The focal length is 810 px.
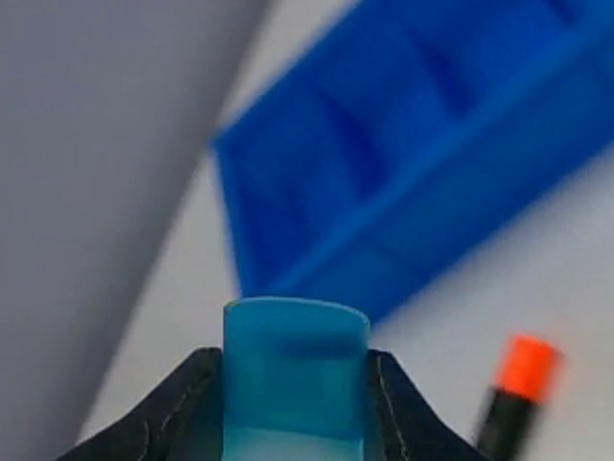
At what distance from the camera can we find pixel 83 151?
2.649ft

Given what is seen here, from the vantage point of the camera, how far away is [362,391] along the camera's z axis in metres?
0.135

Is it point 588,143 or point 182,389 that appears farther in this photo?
point 588,143

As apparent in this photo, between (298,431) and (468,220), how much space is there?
0.381 metres

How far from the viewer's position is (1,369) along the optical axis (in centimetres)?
75.3

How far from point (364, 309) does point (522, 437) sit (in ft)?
0.476

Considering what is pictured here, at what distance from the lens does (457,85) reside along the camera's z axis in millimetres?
592

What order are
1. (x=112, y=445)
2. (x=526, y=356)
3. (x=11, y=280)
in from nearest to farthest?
(x=112, y=445) < (x=526, y=356) < (x=11, y=280)

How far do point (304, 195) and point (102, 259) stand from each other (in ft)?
0.859

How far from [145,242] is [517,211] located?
458mm

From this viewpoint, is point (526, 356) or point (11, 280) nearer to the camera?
point (526, 356)

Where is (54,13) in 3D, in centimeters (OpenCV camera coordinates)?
(-24.1, -20.7, 78.8)

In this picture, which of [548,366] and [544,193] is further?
[544,193]

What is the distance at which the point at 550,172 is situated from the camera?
0.486m

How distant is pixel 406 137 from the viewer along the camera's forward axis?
1.989 feet

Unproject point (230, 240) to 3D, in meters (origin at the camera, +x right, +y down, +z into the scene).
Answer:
(-0.053, 0.008, 0.569)

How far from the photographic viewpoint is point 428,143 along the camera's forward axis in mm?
585

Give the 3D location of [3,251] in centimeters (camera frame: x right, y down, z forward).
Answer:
(-28.1, 2.0, 75.5)

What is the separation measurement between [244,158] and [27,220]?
246 millimetres

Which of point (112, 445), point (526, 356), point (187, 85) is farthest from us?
point (187, 85)

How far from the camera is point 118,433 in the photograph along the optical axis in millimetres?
101

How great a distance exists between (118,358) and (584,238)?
471 mm

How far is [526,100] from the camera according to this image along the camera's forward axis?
0.444m
